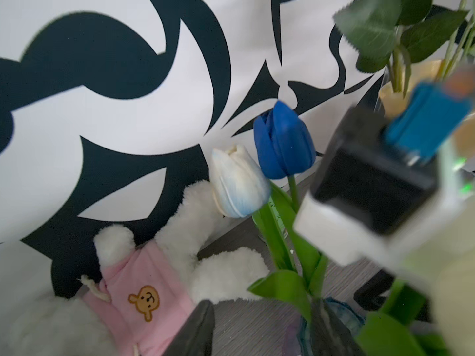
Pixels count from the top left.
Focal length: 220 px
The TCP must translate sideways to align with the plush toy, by 0.199m to the left.
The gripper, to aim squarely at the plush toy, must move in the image down.
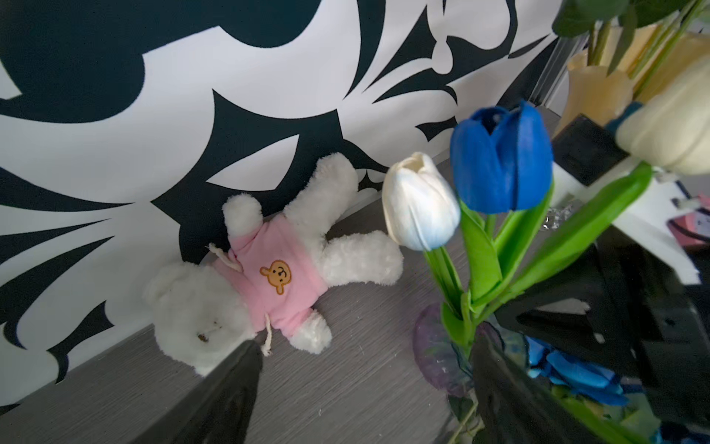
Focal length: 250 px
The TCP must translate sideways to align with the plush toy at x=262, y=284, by 0.121m to the left.
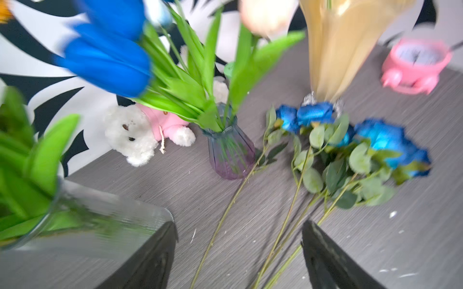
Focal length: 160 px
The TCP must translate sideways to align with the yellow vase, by 0.142m to the right.
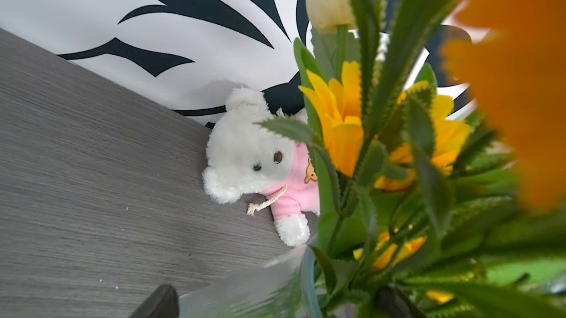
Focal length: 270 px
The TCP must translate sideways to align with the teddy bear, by 0.017m to the left.
